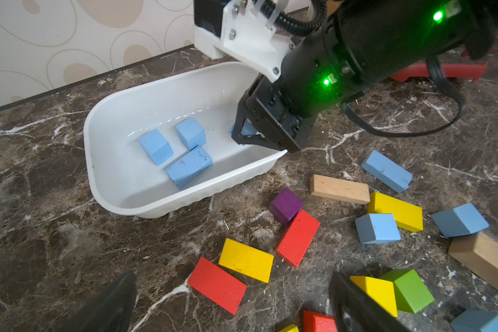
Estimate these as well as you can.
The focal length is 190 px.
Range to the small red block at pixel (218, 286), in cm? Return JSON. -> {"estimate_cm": 21.1}
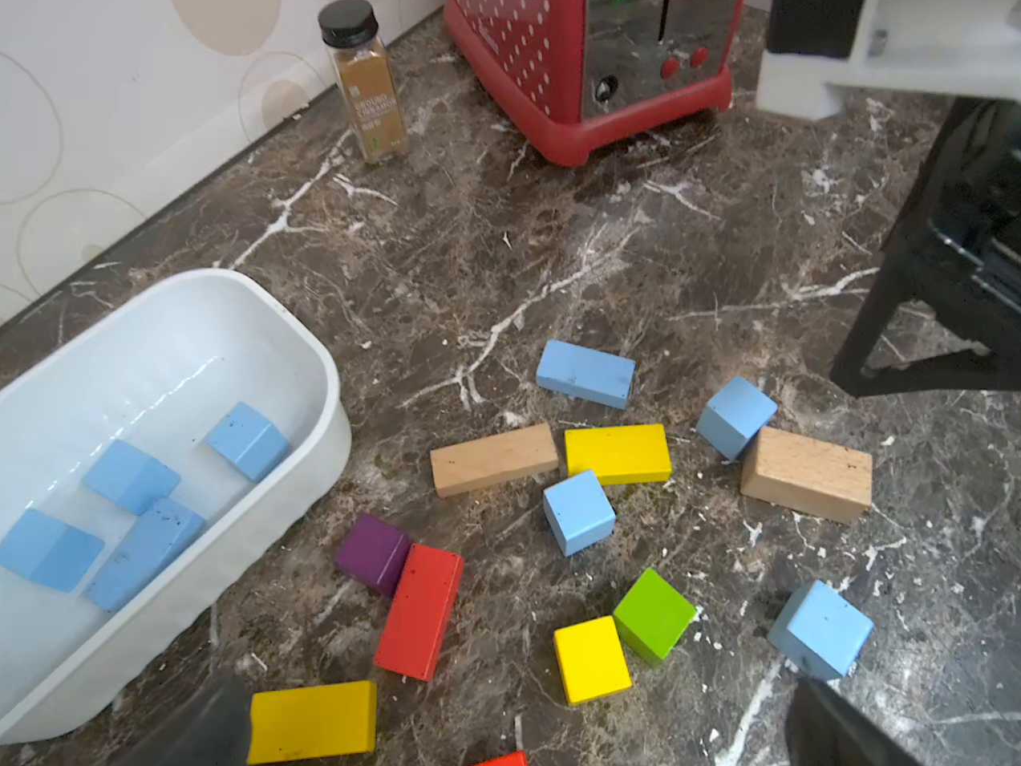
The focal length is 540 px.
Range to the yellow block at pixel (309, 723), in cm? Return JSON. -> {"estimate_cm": 26.2}
